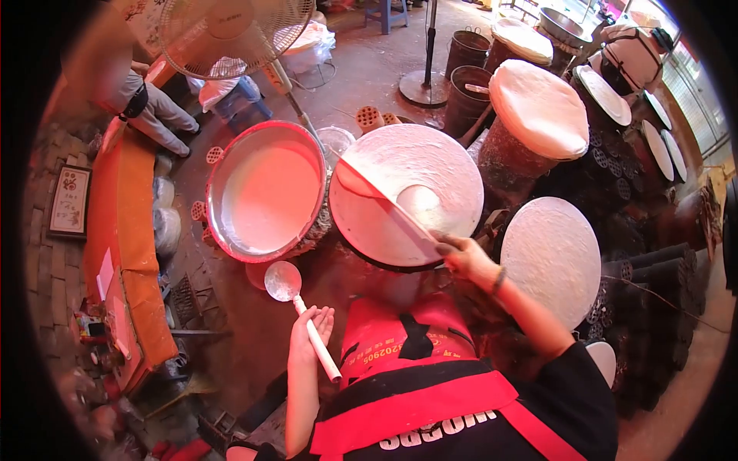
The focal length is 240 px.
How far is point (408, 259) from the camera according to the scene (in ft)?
1.732

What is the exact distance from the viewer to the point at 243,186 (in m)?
0.836

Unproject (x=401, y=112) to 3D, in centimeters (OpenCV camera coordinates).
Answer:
(13.4, -88.7, 153.1)

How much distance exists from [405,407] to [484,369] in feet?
0.374

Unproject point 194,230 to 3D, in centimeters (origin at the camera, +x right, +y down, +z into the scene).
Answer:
(-147.1, -4.8, 141.4)

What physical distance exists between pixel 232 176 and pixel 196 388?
1.742m

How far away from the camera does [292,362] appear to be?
36.5 centimetres

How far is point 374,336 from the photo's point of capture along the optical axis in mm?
475

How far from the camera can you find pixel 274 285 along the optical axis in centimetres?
53.4

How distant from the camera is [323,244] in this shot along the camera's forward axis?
50.46 inches

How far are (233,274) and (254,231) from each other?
2.754ft

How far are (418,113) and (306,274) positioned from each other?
1.315 metres

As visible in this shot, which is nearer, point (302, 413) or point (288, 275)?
point (302, 413)

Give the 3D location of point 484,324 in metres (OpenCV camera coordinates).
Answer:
(0.519, 0.448, 1.072)

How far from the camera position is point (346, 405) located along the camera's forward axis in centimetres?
22.0

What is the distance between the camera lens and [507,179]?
82.2 centimetres

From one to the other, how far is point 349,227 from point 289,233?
0.370 meters

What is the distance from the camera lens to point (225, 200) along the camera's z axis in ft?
2.685

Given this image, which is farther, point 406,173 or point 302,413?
point 406,173

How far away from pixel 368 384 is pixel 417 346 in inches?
6.03
